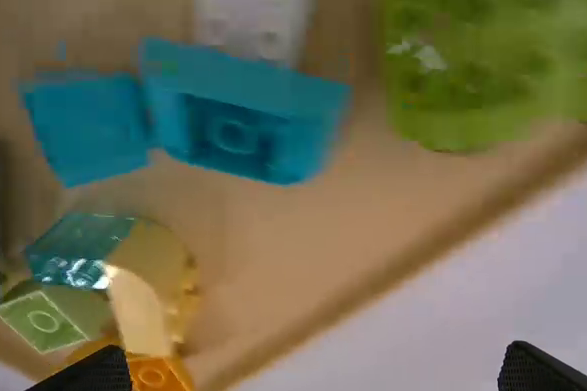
Operator: In this picture, the orange block @ (x=158, y=380) is left of the gripper or right?
Robot: Left
Operator: In a straight line, how far is the pale yellow curved block @ (x=147, y=282) from the fingertips?
Robot: 0.082 metres
Operator: How far vertically does the orange block @ (x=158, y=380) sit from the gripper's forward line, in the gripper's own frame?
Robot: Down by 0.080 metres
